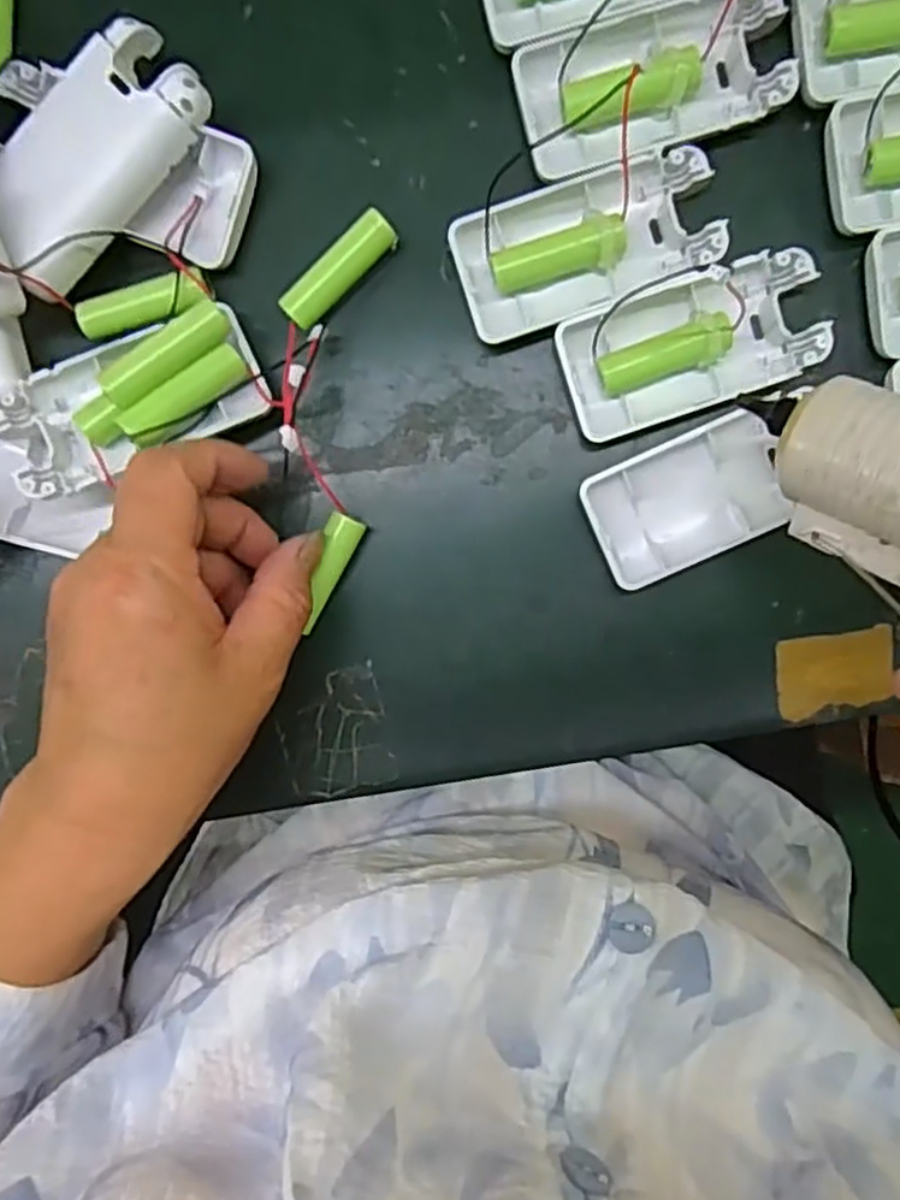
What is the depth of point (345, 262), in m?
0.294
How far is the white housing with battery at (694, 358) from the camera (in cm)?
29.9
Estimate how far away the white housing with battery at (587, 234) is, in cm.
29.7
